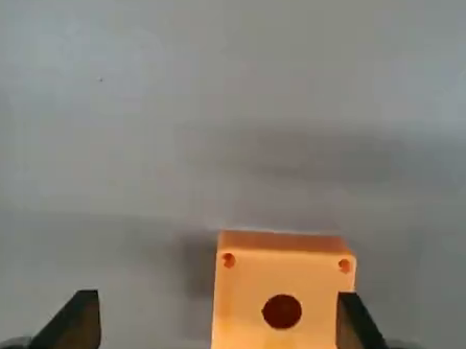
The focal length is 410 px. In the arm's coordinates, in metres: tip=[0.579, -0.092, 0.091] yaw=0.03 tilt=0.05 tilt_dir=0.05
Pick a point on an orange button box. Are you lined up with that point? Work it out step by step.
Orange button box: at (282, 301)
Spot straight below the gripper: (222, 245)
Gap right in the image ≈ 0.033 m
Gap up in the image ≈ -0.031 m
Image right, in the arm's axes = (cos(yaw), sin(yaw)) = (cos(0.03), sin(0.03)) = (1.000, 0.030)
Image up, in the arm's axes = (-sin(yaw), cos(yaw)) = (-0.030, 1.000)
Move = gap right × image right + gap up × image up = 0.033 × (1.000, 0.030) + (-0.031) × (-0.030, 1.000) = (0.034, -0.030) m
Target = tip + move = (0.579, -0.092) + (0.034, -0.030) = (0.613, -0.122) m
Distance to move = √(0.034² + (-0.030)²) = 0.045 m
Lined up (within 0.02 m)? 0.045 ≥ 0.02, so no
